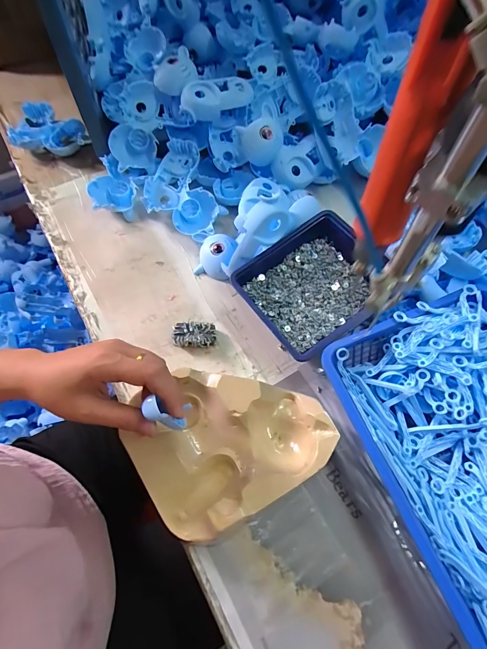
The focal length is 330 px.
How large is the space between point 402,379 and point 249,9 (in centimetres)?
72.1

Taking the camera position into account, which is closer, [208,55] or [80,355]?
[80,355]

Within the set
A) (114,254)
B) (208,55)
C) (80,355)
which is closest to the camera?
(80,355)

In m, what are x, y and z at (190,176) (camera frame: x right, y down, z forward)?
(-0.084, -0.235, 0.525)

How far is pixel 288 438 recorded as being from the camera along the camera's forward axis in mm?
350

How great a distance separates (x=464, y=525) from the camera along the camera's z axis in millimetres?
313

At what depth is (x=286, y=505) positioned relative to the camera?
34.1 centimetres

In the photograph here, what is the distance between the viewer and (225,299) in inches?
18.10

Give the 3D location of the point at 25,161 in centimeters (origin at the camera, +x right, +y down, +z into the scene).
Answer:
(-39.6, -29.6, 59.9)

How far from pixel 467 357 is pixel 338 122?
15.88 inches

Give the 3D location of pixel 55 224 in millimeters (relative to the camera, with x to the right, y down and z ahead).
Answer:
(-296, -157, 520)

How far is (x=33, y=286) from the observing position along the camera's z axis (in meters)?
0.908

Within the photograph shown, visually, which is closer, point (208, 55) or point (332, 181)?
point (332, 181)

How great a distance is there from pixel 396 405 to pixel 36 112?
821 millimetres

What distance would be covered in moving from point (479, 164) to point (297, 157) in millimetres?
427

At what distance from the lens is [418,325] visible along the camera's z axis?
36.2 cm

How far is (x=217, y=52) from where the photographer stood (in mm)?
632

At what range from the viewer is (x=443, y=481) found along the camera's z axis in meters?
0.336

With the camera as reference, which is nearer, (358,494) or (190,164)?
(358,494)

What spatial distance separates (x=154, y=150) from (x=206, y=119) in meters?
0.098

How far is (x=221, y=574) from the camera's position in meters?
0.308

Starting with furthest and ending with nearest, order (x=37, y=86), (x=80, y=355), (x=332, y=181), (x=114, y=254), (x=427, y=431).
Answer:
(x=37, y=86) > (x=332, y=181) > (x=114, y=254) > (x=427, y=431) > (x=80, y=355)

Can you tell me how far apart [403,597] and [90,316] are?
45.9cm
